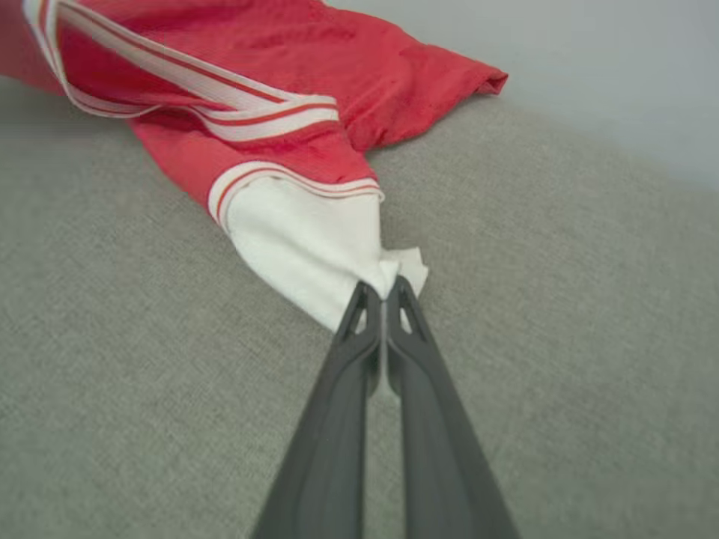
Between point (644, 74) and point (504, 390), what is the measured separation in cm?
39.2

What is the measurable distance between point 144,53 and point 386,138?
0.148m

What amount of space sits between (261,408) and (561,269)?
0.568ft

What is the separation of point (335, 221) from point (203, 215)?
0.356ft

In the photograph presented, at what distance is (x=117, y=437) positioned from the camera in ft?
0.513

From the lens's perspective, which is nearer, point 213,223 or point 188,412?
point 188,412

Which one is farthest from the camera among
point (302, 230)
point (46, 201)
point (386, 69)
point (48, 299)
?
point (386, 69)

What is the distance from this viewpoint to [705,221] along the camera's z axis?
233mm

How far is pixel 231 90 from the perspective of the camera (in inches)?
8.64

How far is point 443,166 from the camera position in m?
0.241

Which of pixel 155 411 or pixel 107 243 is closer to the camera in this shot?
pixel 155 411

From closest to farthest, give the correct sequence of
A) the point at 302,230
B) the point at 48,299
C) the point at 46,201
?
the point at 302,230, the point at 48,299, the point at 46,201

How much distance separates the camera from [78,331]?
0.179 meters

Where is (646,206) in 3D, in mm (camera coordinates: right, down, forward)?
(196, -43, 236)

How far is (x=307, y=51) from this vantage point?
293 millimetres

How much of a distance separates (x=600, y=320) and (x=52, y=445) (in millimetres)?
264

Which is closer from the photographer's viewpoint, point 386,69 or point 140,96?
point 140,96

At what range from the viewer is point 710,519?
14.1 centimetres

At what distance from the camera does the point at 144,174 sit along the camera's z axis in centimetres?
22.7

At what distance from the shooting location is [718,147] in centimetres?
35.4

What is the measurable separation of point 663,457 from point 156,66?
1.076ft

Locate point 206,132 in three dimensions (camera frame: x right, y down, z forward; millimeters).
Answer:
(-96, -86, 231)

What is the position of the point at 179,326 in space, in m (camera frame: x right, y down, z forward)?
(-0.087, 0.027, 0.180)
